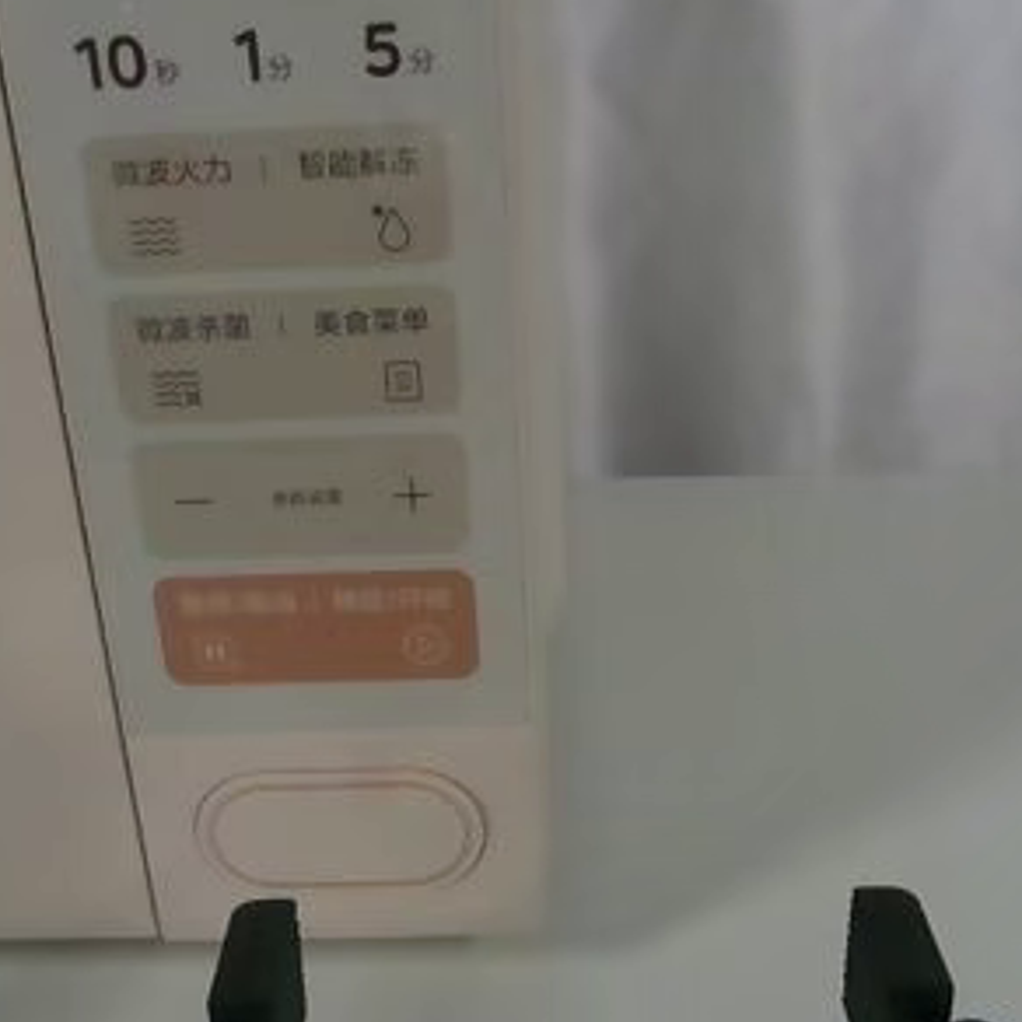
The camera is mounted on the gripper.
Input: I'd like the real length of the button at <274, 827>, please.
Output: Maybe 2.2in.
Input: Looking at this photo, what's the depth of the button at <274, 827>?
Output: Close to 10.8in.
